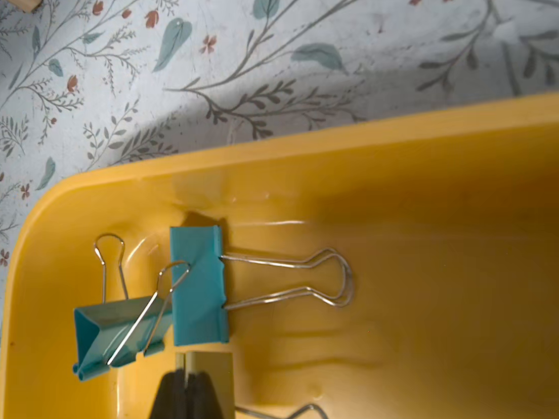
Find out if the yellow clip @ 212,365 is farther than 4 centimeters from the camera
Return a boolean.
True
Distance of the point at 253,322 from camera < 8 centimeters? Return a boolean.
False
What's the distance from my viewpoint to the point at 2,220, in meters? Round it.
0.24 meters.
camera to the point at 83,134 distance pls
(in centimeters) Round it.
22 centimeters.
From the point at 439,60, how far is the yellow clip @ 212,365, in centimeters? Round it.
14 centimeters.
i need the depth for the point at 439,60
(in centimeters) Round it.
16 centimeters.
